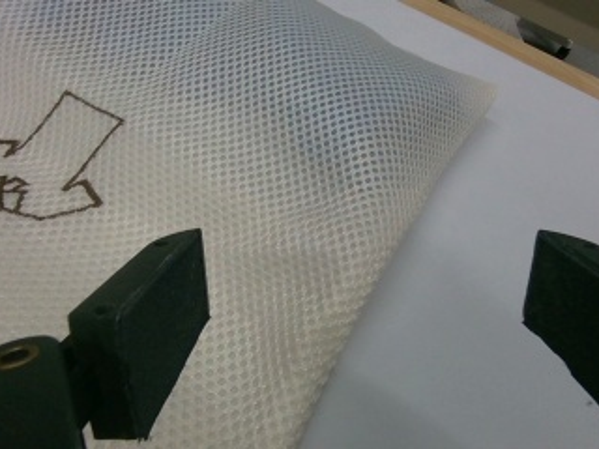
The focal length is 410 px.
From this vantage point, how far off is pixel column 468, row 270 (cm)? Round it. 18 cm
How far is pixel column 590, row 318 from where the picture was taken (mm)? 75 mm
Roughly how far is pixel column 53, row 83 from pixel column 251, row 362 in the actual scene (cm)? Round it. 16 cm
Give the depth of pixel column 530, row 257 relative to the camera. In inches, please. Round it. 8 in
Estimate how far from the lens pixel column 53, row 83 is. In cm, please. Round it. 20 cm
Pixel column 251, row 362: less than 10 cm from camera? no
